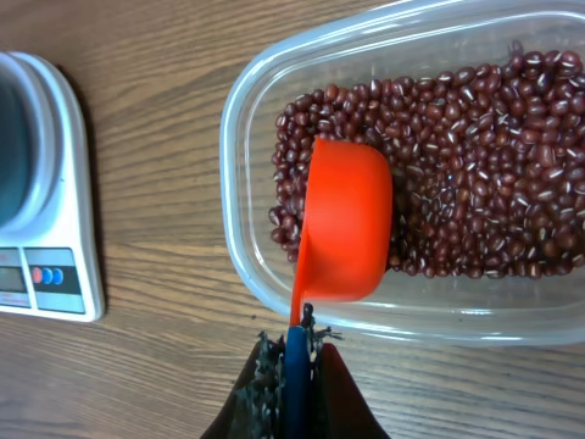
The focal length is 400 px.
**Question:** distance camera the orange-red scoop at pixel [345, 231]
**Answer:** 0.128 meters

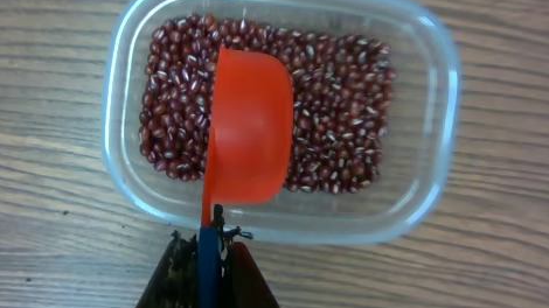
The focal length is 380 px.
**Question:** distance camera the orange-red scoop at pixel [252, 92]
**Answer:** 0.130 meters

